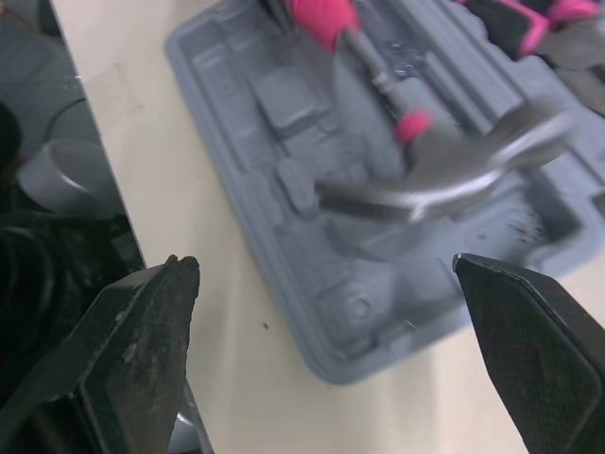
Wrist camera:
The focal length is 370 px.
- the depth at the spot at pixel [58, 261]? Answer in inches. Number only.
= 10.9
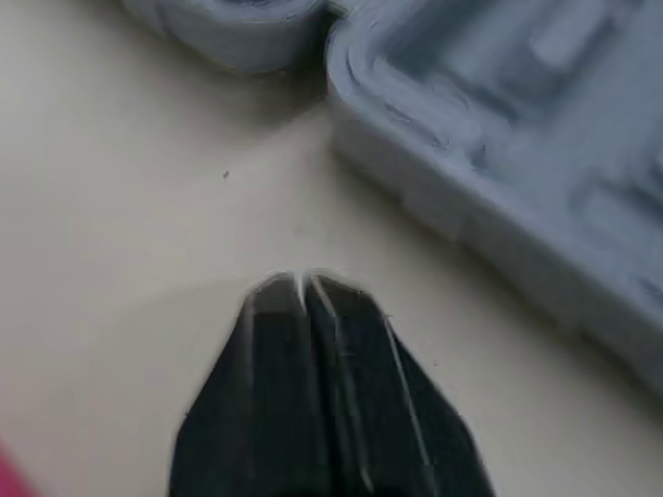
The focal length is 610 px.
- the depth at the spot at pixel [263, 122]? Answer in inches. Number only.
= 5.6
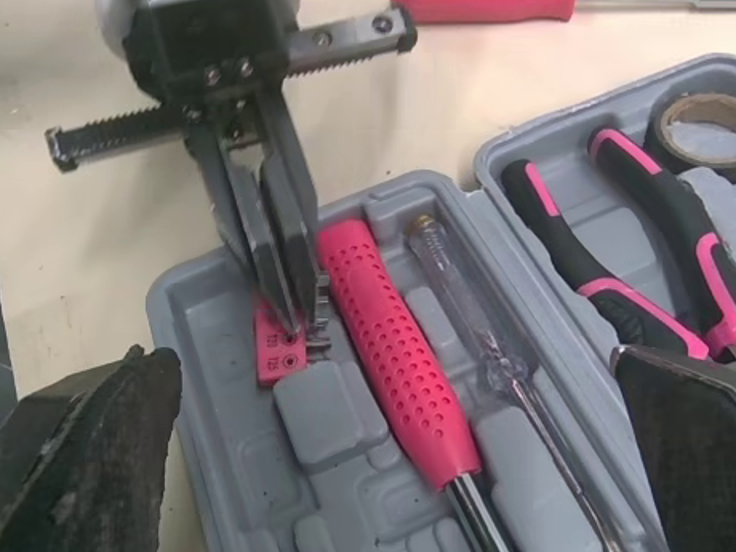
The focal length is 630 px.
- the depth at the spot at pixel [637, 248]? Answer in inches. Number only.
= 8.7
